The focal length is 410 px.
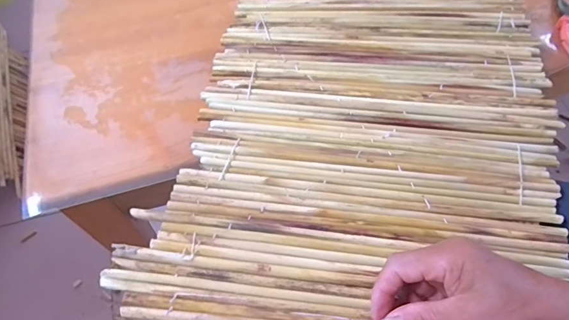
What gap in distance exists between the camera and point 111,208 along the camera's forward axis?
1.753 feet

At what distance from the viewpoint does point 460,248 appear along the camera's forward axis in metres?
0.243

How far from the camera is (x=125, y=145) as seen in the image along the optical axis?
50.9 cm

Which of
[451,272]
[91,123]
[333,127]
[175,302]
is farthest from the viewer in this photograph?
[91,123]

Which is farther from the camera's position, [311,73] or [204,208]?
[311,73]

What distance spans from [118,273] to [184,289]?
6.4 cm

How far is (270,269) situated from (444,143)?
246mm

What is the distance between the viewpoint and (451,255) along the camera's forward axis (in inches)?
9.55

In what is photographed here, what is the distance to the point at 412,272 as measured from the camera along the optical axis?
252 millimetres

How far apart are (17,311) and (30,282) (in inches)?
2.26

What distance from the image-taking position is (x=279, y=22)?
584 mm

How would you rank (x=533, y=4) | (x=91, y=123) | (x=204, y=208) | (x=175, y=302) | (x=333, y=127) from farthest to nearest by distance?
(x=533, y=4)
(x=91, y=123)
(x=333, y=127)
(x=204, y=208)
(x=175, y=302)

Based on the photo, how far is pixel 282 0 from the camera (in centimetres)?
61.5

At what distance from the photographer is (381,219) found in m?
0.419

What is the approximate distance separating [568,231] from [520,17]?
0.312 m

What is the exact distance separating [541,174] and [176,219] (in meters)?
0.400

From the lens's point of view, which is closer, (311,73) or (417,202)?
(417,202)

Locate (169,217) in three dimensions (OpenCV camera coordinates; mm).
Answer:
(-114, 59, 418)

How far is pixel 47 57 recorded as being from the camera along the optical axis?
60.0 centimetres

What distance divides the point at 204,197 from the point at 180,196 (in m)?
0.024

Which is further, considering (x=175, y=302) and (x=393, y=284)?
(x=175, y=302)

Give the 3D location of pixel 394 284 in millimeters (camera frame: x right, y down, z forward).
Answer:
(73, 82, 259)

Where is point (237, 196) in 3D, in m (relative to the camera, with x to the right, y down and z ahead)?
(-0.049, 0.039, 0.433)
